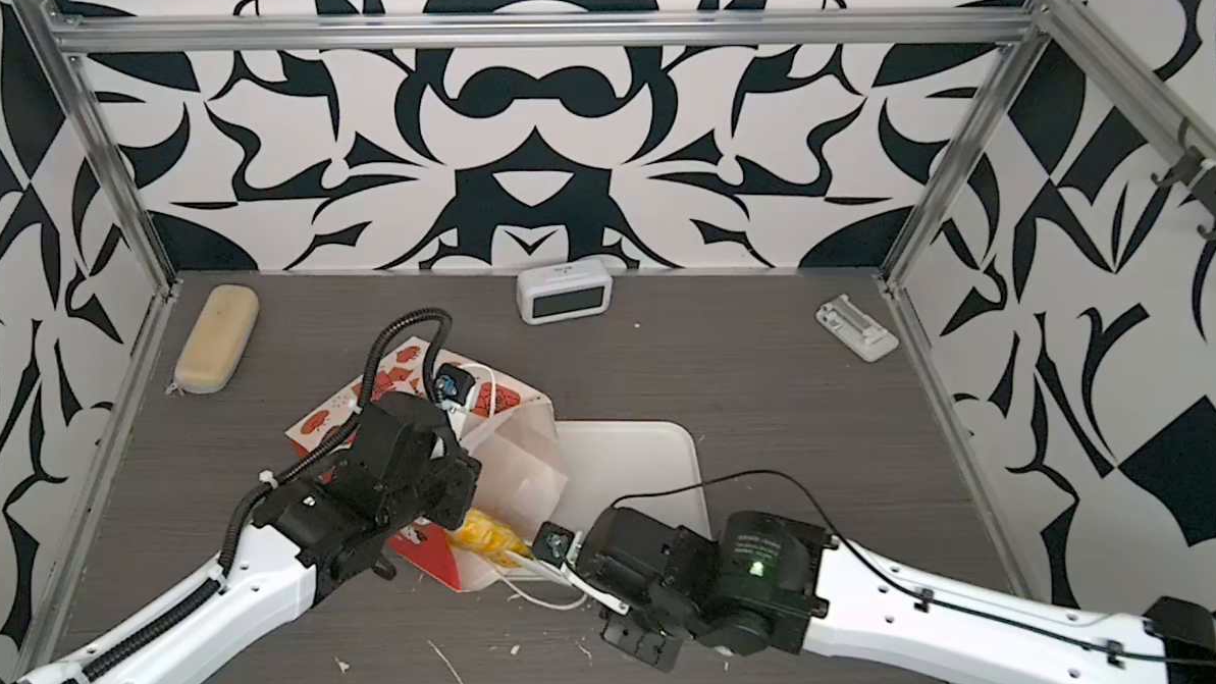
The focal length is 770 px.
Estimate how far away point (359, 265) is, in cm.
126.1
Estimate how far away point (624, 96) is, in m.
1.04
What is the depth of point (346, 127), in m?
1.08
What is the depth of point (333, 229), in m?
1.20
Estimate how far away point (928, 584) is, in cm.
47.0
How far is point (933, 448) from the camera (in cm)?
105.0
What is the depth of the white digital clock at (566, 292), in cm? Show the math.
Edge pixels: (515, 299), (616, 284)
Physical size ≈ 15.3 cm
Size in pixels = √((616 - 515)² + (299 - 284)²) = 102 px
Depth = focal length · physical size / size in pixels = 770 · 15.3 / 102 = 115.5 cm
